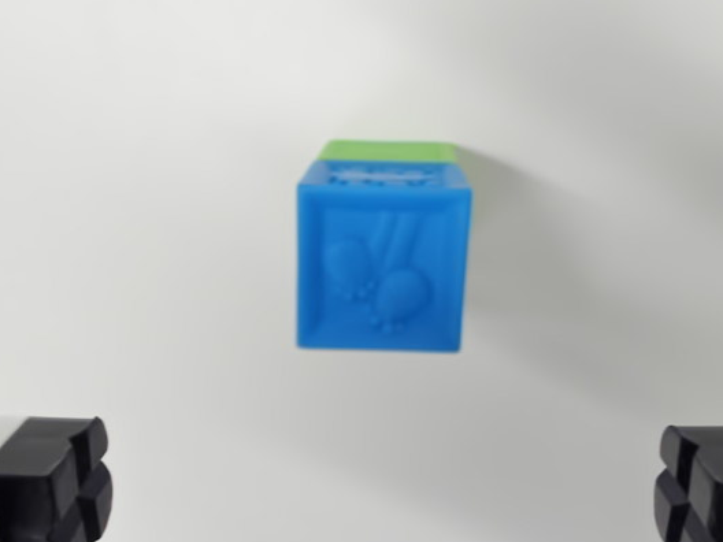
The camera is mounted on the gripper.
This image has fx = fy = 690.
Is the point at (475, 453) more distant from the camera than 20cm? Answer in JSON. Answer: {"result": true}
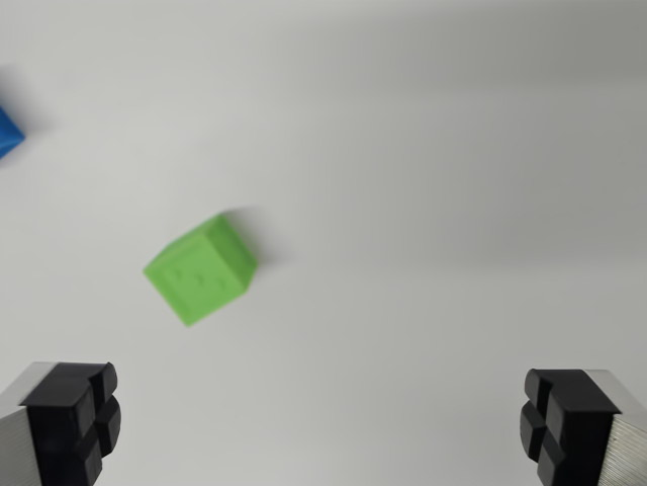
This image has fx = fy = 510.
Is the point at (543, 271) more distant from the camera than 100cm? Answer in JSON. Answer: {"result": false}
